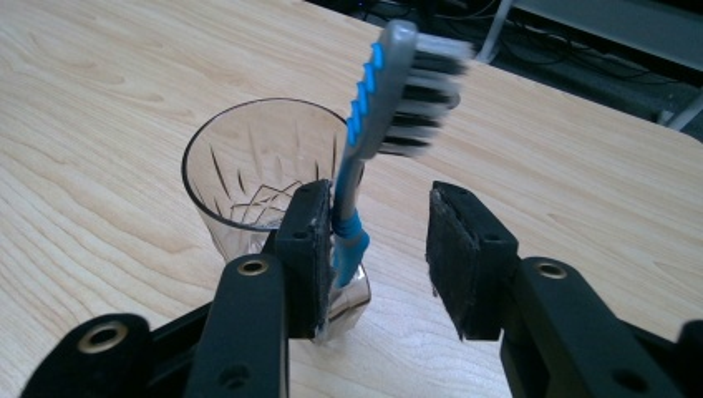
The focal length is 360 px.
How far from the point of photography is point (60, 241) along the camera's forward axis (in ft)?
0.767

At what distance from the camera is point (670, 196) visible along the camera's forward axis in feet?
0.965

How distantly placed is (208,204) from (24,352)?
13.5 centimetres

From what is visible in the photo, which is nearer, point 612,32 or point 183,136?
point 183,136

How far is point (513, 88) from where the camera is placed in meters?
0.371

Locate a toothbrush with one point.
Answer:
[365,156]

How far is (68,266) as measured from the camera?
0.224m

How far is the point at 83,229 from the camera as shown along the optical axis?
0.241 metres

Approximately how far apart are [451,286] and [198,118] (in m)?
0.291

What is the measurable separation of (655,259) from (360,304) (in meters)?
0.243

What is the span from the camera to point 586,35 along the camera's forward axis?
1.643 m

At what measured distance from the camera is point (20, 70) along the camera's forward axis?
338mm

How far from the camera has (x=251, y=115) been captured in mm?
178

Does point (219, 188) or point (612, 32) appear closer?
point (219, 188)

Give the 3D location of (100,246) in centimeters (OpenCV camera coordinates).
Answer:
(-16.3, 3.1, 23.3)

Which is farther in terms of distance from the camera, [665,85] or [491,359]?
[665,85]

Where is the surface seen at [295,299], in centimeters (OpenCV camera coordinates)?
(-1.2, 2.1, 7.6)

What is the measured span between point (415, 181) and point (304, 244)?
22.1cm
